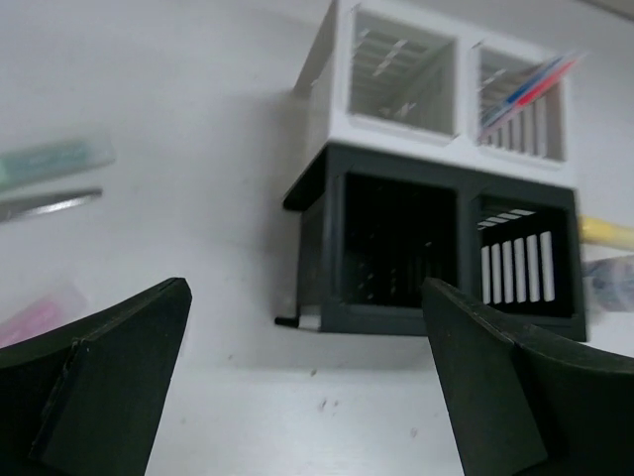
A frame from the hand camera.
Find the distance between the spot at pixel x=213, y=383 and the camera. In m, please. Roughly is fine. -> 0.30 m
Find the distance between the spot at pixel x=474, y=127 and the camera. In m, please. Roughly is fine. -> 0.25 m
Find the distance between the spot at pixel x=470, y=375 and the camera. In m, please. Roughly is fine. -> 0.10 m
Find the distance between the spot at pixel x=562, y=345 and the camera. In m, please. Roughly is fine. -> 0.08 m
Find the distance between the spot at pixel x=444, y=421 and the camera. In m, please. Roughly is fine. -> 0.35 m
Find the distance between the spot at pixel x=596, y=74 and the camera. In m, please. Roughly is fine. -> 0.50 m
